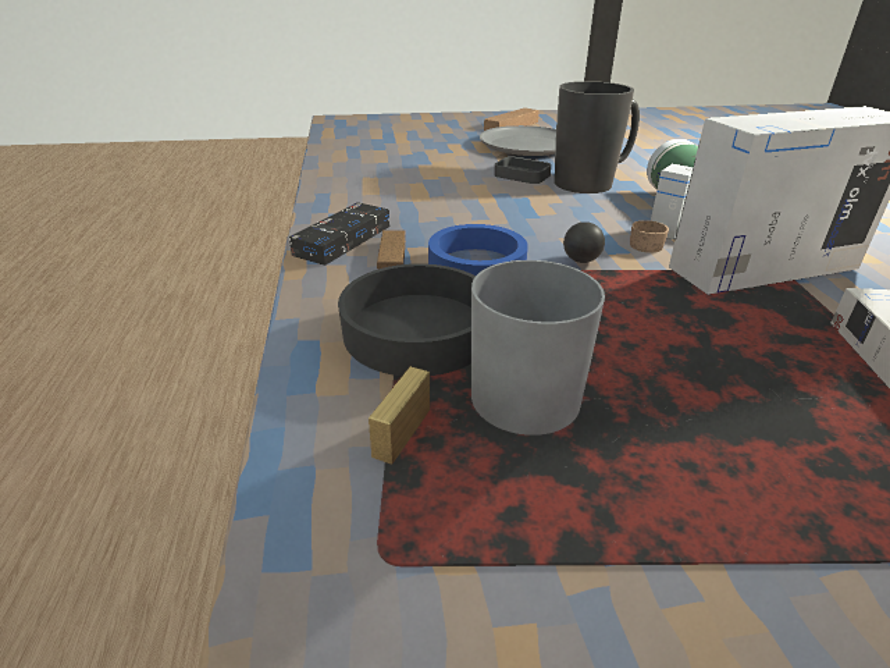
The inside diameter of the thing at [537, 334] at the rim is 7.6 cm.
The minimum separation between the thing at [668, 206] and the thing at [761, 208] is 5.8 cm.
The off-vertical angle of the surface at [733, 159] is 0 degrees.
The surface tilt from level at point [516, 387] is 88 degrees.
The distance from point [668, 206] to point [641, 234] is 5.4 cm.
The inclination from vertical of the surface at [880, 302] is 90 degrees.
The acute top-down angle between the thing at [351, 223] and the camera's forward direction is 29 degrees.
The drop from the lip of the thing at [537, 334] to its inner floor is 8.1 cm.
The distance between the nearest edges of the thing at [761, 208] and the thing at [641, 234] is 3.6 cm.
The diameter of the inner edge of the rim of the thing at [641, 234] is 3.3 cm.
